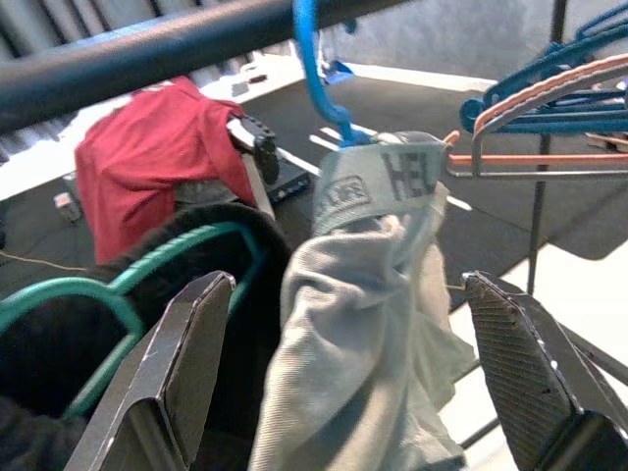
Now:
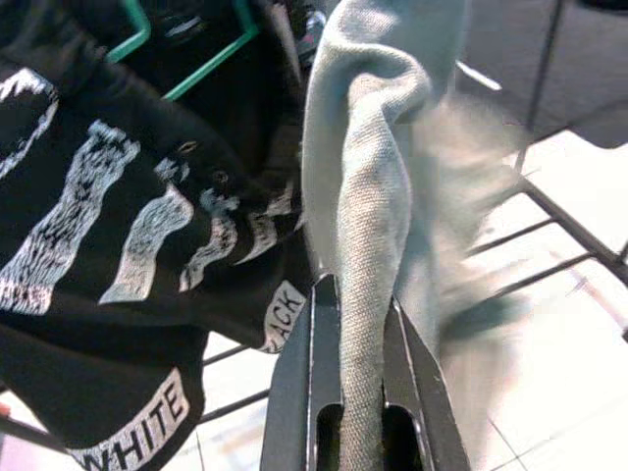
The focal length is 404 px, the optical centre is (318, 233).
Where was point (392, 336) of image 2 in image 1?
on the gripper
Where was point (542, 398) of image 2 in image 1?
out of view
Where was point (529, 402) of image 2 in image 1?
out of view
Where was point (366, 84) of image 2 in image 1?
moved
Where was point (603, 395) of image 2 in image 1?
out of view
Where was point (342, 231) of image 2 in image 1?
moved
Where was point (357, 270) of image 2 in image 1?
moved
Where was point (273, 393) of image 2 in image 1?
on the gripper
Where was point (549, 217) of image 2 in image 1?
hidden
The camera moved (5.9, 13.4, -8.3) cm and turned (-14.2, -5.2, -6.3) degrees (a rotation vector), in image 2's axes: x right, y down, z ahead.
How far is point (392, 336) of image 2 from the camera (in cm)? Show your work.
Match in image 1: it moves with the camera, so can't triangulate
Depth by eye ≈ 7.8 cm
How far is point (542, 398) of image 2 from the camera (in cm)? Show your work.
Match in image 1: out of view, so can't triangulate
Depth by eye ≈ 74.5 cm
